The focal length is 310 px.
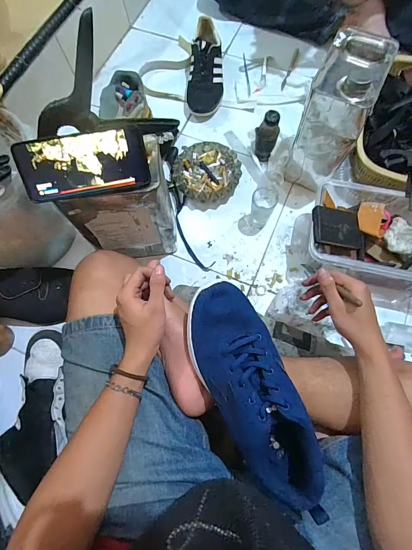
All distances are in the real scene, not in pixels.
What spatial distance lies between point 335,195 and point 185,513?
64.0cm

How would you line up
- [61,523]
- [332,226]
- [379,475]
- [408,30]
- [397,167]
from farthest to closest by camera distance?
[408,30] → [397,167] → [332,226] → [379,475] → [61,523]

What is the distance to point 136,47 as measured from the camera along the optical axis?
2.830ft

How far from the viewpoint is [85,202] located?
0.466 meters

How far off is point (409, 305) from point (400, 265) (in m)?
0.084

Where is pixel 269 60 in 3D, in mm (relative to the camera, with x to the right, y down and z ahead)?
(170, -570, 826)

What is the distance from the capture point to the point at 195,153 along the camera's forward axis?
2.310 feet

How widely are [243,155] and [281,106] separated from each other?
19.1 cm

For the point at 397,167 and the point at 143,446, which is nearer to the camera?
the point at 143,446

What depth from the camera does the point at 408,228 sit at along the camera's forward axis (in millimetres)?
613

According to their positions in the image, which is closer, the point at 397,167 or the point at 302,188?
the point at 397,167

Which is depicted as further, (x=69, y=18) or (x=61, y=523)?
(x=69, y=18)

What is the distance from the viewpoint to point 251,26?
0.879m

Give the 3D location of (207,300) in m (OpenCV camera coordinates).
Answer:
(0.002, 0.034, 0.415)

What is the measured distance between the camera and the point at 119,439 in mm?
383

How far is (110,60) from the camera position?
0.845 m

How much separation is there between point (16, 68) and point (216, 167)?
45.2 centimetres

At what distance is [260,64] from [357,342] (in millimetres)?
759

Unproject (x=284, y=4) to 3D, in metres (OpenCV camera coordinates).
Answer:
(0.207, -0.714, 0.820)

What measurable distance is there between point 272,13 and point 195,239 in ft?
2.237

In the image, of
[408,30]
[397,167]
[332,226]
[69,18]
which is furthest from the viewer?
[408,30]

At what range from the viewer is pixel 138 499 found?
375mm

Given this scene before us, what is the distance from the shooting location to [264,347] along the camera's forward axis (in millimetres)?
398
